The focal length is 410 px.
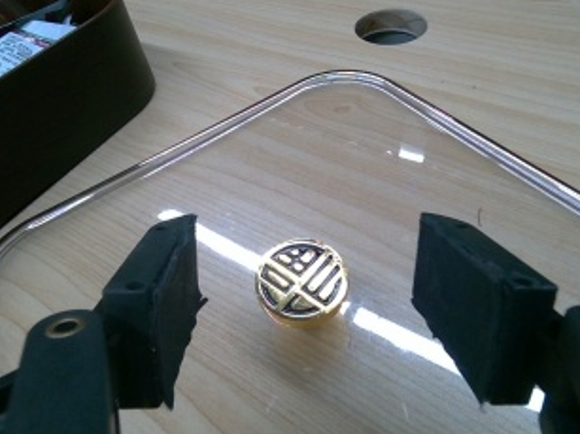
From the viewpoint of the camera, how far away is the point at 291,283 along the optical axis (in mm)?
143

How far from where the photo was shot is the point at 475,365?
0.079 m

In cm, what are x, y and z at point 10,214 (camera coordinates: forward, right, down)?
(21.4, -15.1, -0.2)

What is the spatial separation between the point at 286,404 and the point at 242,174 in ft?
0.387

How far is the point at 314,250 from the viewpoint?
151mm

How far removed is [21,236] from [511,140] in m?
0.259

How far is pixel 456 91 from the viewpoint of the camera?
24.3 centimetres

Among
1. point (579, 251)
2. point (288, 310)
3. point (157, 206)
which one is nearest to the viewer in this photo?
point (288, 310)

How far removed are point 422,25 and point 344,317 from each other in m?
0.231

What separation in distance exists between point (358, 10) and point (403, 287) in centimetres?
23.6

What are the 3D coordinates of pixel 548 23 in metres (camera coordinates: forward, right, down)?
(0.276, 0.171, -0.128)

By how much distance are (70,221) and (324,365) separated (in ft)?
0.493

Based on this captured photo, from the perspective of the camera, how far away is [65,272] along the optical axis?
0.192m

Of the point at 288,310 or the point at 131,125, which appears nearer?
the point at 288,310

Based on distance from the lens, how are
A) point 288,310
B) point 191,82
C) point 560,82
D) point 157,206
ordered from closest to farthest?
point 288,310 < point 157,206 < point 560,82 < point 191,82

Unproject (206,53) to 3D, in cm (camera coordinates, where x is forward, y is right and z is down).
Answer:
(30.1, -6.2, -12.1)

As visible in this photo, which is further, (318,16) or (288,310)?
(318,16)

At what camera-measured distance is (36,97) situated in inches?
7.90

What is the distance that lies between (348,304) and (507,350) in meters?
0.097

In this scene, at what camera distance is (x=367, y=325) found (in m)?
0.162

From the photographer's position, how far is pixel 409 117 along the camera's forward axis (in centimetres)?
23.3

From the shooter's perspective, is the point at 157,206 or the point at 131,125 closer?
the point at 157,206

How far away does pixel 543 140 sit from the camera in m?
0.212
